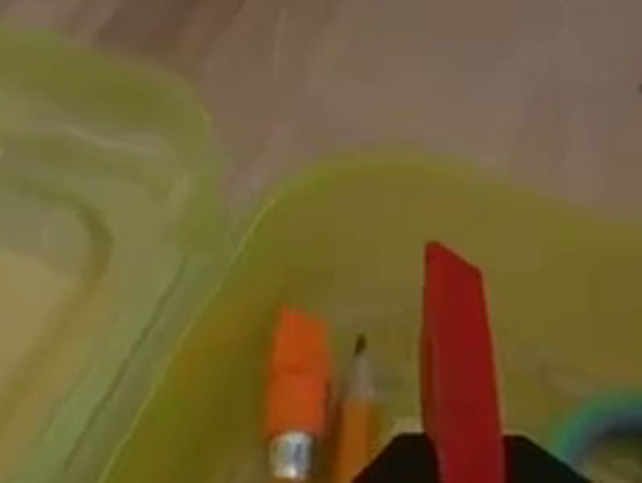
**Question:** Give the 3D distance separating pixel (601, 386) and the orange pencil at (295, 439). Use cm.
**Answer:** 5.8 centimeters

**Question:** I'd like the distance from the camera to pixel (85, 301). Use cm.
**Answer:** 17.0 centimeters

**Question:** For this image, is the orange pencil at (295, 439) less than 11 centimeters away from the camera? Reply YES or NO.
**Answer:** NO

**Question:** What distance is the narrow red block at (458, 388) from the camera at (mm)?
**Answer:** 97 millimeters

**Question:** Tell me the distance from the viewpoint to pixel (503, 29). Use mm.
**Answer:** 214 millimeters

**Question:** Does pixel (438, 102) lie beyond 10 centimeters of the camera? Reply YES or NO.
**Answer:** YES

